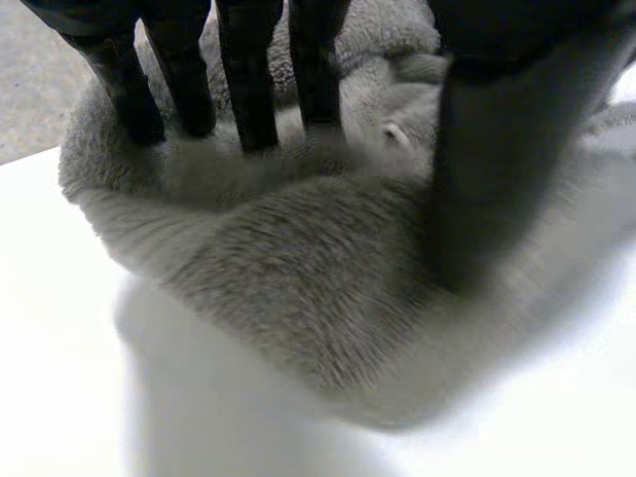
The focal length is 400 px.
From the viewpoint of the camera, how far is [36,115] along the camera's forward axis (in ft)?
1.81

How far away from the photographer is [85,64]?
568 mm

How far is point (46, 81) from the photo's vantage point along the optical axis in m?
0.55

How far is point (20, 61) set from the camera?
525 millimetres

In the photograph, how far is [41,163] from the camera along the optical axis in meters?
0.52

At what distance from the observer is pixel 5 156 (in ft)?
1.79

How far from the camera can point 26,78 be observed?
534 millimetres

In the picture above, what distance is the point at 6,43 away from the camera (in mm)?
512
